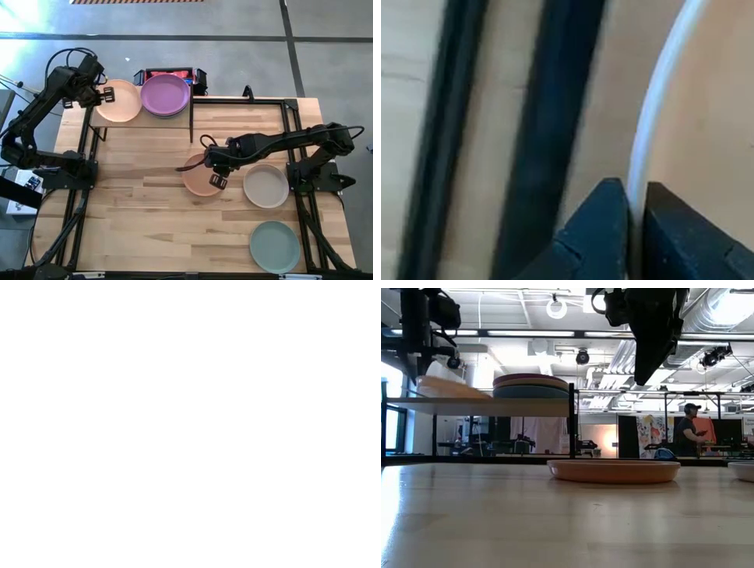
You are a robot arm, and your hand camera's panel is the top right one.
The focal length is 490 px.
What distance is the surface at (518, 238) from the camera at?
30.0 centimetres

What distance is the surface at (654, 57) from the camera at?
14.6 centimetres

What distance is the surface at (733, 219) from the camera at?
12.7 centimetres

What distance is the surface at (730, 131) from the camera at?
12.2 centimetres

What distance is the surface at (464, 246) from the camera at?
31.1 centimetres

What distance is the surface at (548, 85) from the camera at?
28.9 centimetres

